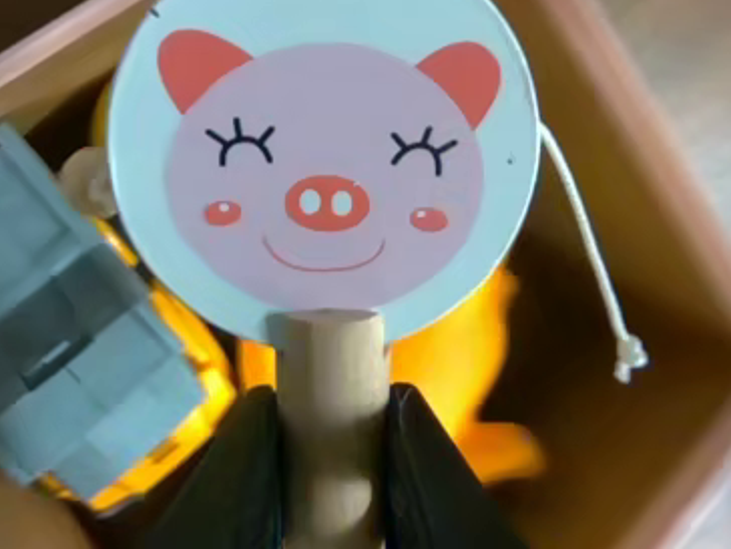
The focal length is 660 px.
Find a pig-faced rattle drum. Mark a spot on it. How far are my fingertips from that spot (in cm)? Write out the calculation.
Where the fingertips would meet: pixel (334, 420), depth ~ 9.5 cm
Pig-faced rattle drum: pixel (330, 133), depth ~ 7.1 cm
Forward = object depth - fingertip depth = 7.1 - 9.5 = -2.4 cm
Right of the fingertips ~ 0.0 cm
Down from the fingertips ~ -4.0 cm
Total distance = sqrt(forward**2 + right**2 + down**2) = sqrt((-2.4)**2 + 0.0**2 + (-4.0)**2) = 4.7 cm
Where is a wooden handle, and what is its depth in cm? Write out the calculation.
Location: (334, 371)
Edges: (284, 429), (382, 429)
Span in the image = 382 - 284 = 98 px
True span ~ 1.2 cm
Distance = focal length * true span / span in the image = 660 * 1.2 / 98 = 8.1 cm
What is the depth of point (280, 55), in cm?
6.9
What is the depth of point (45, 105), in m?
0.162
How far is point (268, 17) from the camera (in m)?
0.067
